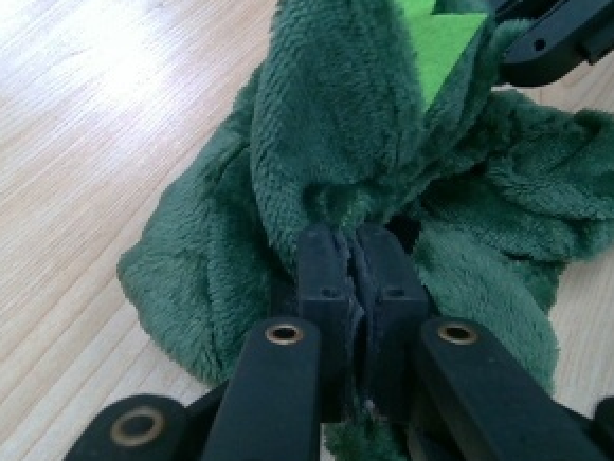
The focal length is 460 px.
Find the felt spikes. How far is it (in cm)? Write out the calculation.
Position in the image: (439, 32)
Endpoints: (413, 44), (480, 26)
Size in the image = sqrt((480 - 413)^2 + (44 - 26)^2) = 69 px
Physical size ≈ 1.6 cm
Depth = focal length * physical size / size in the image = 460 * 1.6 / 69 = 10.7 cm
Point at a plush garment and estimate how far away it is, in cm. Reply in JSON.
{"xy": [354, 108], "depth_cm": 9.5}
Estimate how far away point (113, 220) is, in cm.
18.4
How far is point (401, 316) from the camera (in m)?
0.075
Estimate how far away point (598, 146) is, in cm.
14.1
